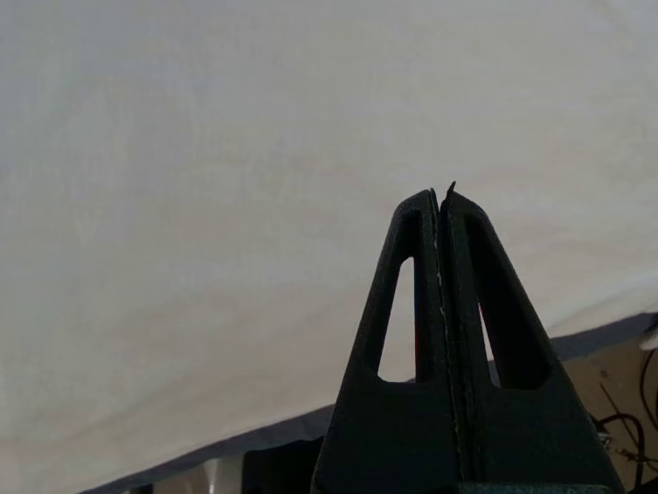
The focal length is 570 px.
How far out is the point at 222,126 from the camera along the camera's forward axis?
0.224 m

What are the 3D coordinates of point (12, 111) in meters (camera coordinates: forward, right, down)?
(0.199, -0.105, -0.045)

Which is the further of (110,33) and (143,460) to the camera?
(143,460)

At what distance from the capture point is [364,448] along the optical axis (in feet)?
0.249

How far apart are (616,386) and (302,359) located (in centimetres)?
98.9

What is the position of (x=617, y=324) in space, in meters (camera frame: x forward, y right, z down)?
(0.361, 0.191, 0.052)

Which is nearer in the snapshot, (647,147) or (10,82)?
(10,82)

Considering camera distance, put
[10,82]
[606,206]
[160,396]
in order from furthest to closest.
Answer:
[606,206]
[160,396]
[10,82]

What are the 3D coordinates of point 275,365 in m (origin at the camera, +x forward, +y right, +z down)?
(0.255, -0.023, 0.051)

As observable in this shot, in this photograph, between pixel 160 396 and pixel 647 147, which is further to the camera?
pixel 647 147

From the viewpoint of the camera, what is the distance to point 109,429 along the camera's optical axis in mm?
236

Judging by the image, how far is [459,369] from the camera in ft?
0.282

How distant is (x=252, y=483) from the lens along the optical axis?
2.037 ft

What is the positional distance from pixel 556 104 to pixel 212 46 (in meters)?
0.179

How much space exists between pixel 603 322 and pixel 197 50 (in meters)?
0.271

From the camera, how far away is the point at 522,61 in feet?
0.919

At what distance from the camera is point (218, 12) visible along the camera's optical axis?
0.221 metres

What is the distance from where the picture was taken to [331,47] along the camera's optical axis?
23.9 centimetres

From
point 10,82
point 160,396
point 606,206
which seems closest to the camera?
point 10,82

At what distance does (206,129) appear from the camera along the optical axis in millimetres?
222

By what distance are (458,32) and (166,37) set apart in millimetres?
133

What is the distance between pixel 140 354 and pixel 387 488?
177 mm

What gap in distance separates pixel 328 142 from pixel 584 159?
15.5cm
